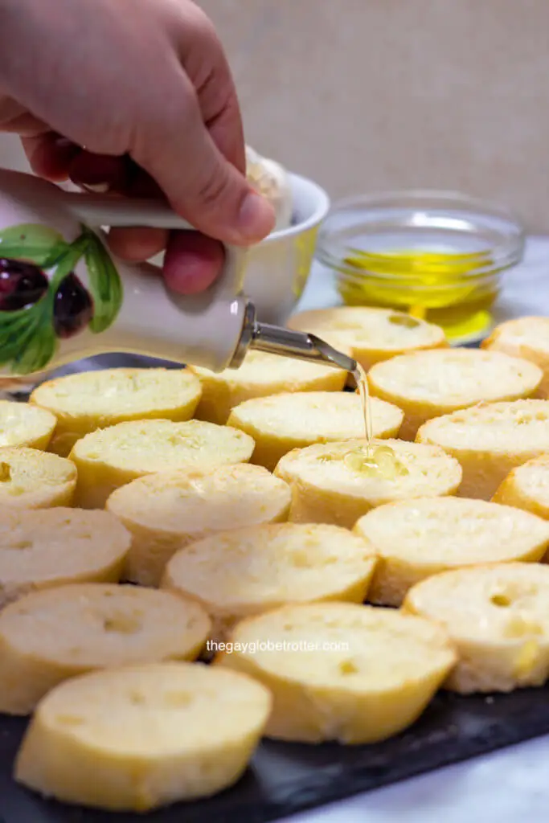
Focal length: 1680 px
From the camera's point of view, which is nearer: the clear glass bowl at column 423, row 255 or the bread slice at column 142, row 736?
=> bread slice
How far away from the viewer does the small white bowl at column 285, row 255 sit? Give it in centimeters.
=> 72.5
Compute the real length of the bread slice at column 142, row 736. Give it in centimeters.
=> 7.0
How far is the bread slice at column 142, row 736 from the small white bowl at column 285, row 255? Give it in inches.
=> 12.3
